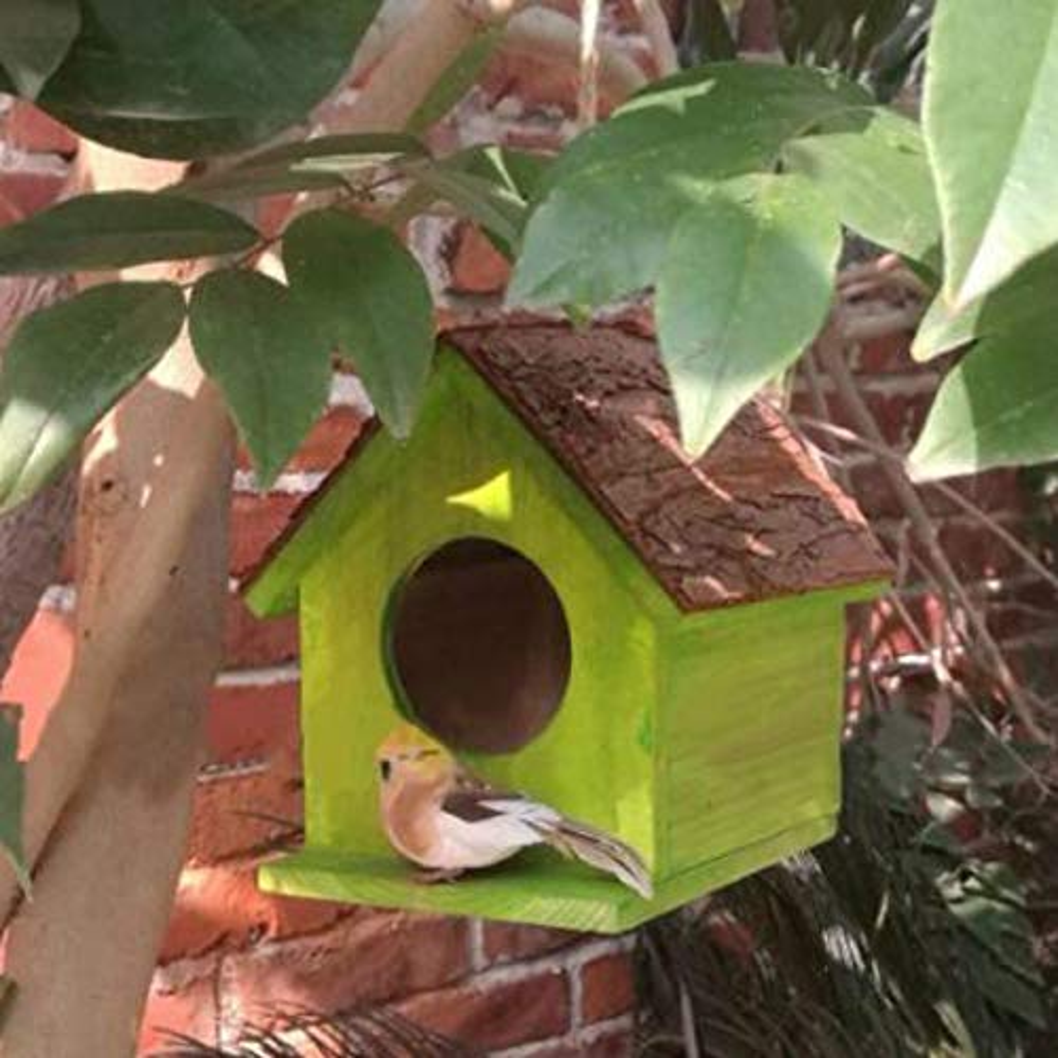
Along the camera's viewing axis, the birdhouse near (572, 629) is 102.6 centimeters out.
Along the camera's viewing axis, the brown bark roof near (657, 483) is 98.9 centimeters out.
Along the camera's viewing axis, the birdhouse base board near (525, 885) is 98.7 centimeters out.
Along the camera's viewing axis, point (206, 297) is 81.2 centimeters out.
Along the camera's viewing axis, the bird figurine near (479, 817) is 98.0 centimeters out.
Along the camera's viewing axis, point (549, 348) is 102.1 centimeters out.
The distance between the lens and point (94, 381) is 79.4 centimeters.
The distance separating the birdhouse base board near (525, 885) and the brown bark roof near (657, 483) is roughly 14.2 centimeters.
